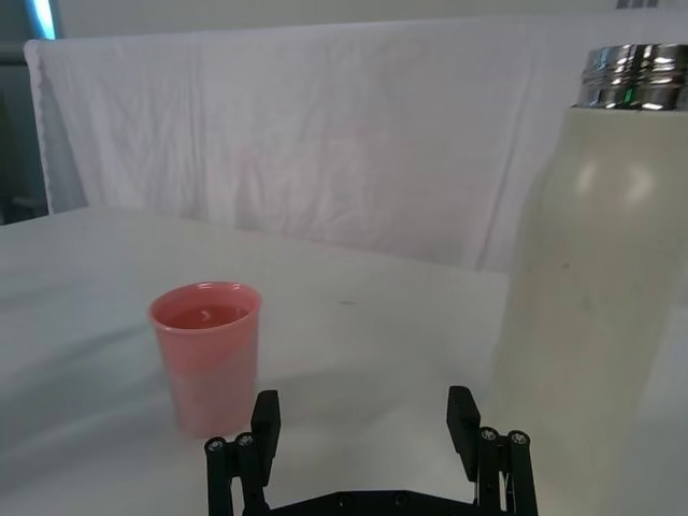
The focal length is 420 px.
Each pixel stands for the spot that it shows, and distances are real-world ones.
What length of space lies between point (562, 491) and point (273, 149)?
608 mm

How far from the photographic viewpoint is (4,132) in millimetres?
1109

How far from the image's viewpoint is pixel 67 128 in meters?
0.87

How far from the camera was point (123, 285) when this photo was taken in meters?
0.50

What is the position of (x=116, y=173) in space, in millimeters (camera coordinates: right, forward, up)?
(-469, 850, 185)

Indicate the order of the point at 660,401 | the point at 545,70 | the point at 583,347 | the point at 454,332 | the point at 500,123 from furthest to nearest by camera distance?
the point at 500,123 → the point at 545,70 → the point at 454,332 → the point at 660,401 → the point at 583,347

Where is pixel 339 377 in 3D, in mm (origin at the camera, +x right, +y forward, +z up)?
(-7, 333, -89)

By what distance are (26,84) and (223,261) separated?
0.92 m

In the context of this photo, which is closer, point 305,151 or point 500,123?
point 500,123

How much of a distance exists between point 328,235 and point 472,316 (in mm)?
321

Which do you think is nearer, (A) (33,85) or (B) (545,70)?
(B) (545,70)

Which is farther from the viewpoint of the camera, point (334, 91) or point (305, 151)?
point (305, 151)

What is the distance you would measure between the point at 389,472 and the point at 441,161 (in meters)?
0.43

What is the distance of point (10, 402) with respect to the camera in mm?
298

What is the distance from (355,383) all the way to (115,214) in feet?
2.30

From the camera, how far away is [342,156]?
0.64 m

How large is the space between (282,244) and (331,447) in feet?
1.41

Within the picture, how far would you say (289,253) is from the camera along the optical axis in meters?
0.62

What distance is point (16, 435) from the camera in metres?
0.27

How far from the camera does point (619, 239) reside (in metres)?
0.16

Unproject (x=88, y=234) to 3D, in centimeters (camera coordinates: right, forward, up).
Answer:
(-42.6, 68.8, 4.9)

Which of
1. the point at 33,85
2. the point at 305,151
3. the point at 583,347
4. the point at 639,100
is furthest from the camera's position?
the point at 33,85

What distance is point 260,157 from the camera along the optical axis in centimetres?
70.1
